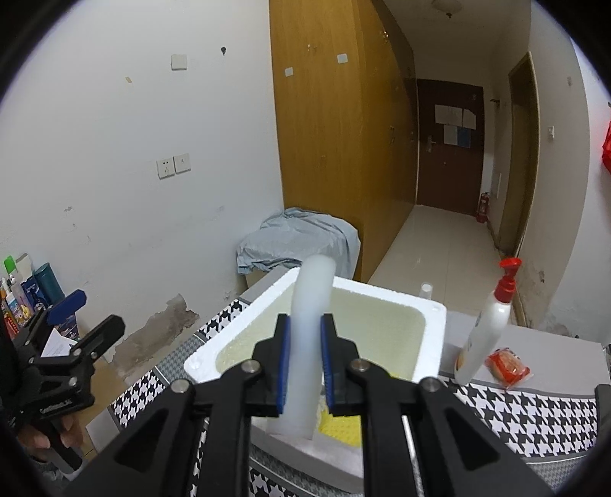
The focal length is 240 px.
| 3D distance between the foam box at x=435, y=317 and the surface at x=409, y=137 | 2.8m. |
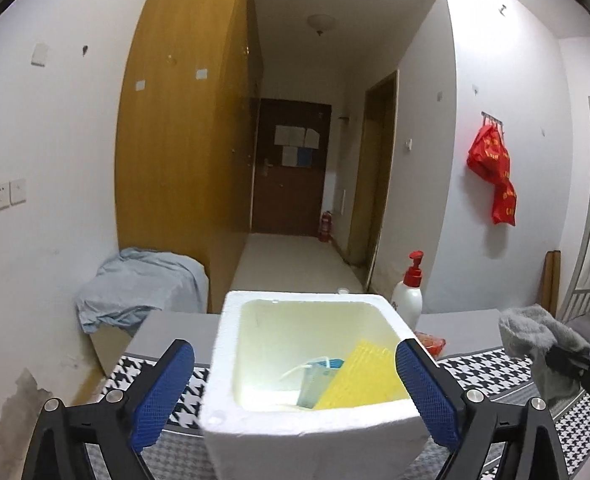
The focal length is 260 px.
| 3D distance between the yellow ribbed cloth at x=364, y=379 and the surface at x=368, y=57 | 3.3m. |
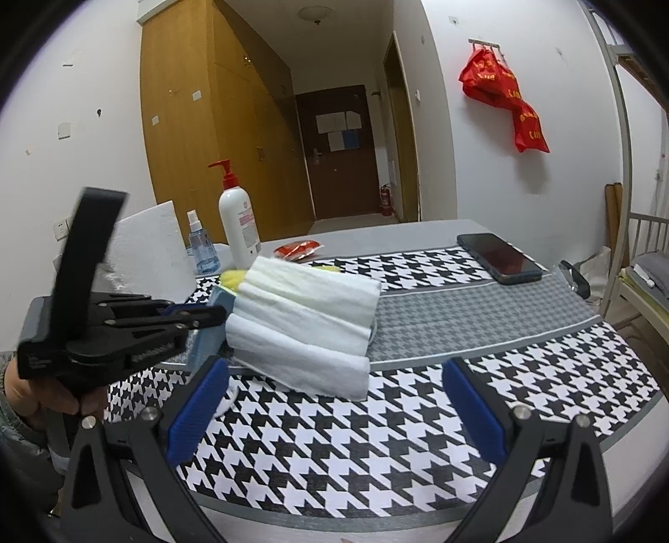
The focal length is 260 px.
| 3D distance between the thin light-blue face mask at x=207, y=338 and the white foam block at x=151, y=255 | 0.2m. |
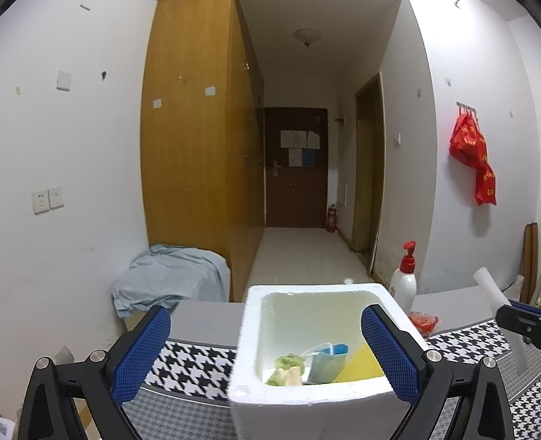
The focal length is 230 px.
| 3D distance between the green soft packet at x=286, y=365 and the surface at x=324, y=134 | 3.9m. |
